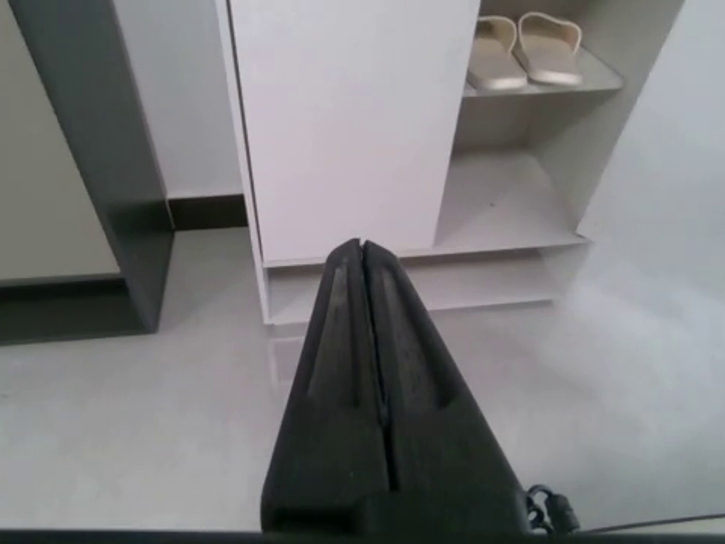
depth to pixel (x=117, y=111)	66.3 centimetres
pixel (x=573, y=260) observed depth	80.2 centimetres
pixel (x=712, y=290) z-depth	70.2 centimetres
pixel (x=461, y=250) z-depth	74.9 centimetres
pixel (x=201, y=322) distance from viewpoint	79.5 centimetres
